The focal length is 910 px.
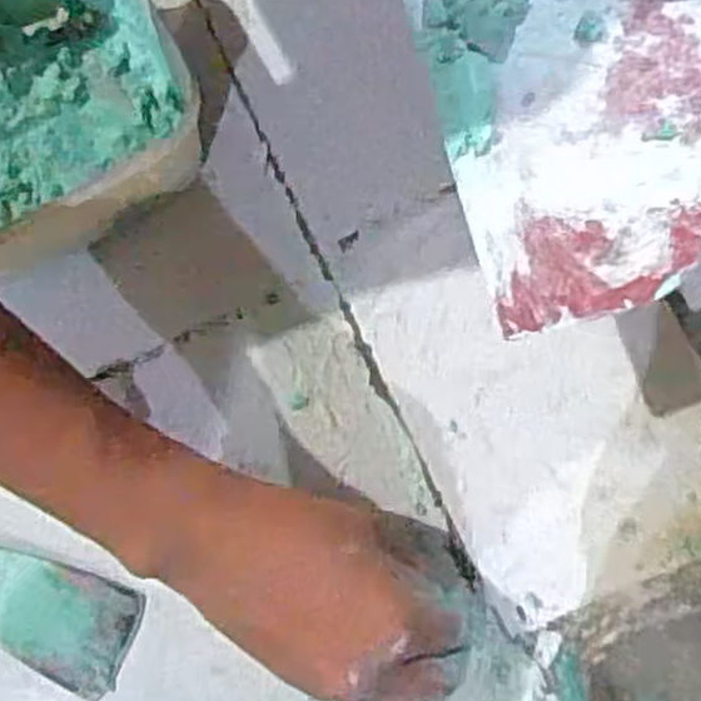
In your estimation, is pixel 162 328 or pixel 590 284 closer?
pixel 590 284

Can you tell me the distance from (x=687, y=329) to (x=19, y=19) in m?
0.36

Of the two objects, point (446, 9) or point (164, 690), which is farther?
point (164, 690)

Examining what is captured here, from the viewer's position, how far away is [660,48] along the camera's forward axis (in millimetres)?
308

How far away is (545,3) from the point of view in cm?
30.9

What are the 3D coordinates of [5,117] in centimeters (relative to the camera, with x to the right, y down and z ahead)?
(-17.4, -11.8, 45.0)

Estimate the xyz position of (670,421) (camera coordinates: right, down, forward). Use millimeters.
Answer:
(134, 29, 391)

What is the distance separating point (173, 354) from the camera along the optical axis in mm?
443

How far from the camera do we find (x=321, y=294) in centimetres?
44.2

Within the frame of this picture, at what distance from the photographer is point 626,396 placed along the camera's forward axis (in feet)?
1.30

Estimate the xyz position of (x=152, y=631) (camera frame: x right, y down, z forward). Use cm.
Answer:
(-8.9, 12.5, 42.1)

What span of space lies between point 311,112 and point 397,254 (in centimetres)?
8.6

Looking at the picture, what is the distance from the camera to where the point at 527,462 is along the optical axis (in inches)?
16.15

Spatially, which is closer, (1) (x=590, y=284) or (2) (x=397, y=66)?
(1) (x=590, y=284)

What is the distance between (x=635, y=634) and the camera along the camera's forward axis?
0.39 metres

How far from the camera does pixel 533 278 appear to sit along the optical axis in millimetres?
293

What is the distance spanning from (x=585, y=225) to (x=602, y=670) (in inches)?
8.05

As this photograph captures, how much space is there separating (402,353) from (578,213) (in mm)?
148

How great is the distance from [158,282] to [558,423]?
7.94 inches

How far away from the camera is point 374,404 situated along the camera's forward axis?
435mm

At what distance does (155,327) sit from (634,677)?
0.862ft
